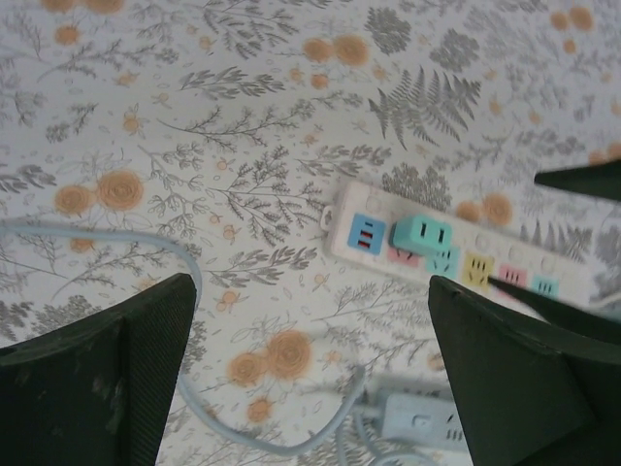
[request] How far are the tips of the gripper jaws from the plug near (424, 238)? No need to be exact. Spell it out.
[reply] Twenty-one centimetres
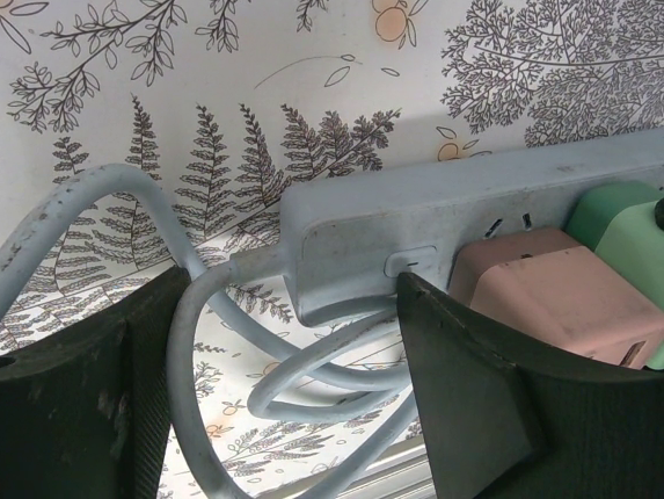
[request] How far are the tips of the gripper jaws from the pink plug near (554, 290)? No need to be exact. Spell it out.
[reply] Eight centimetres
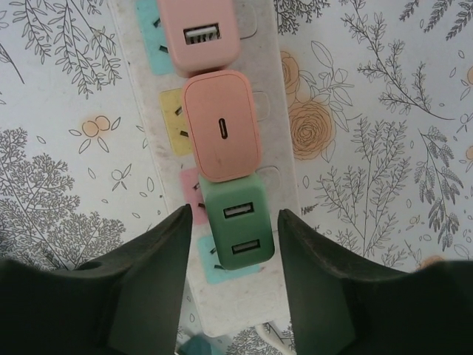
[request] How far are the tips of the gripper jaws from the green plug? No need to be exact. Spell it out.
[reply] Three centimetres
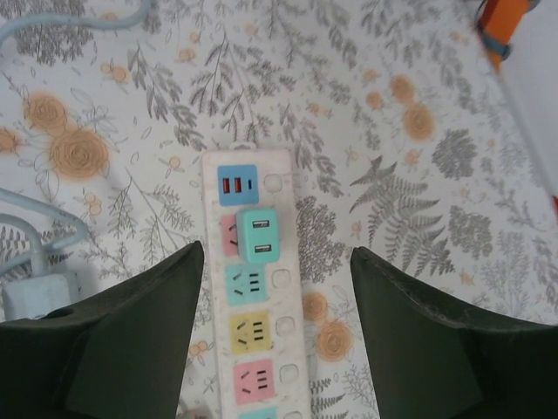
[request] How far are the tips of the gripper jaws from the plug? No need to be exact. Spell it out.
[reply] Ten centimetres
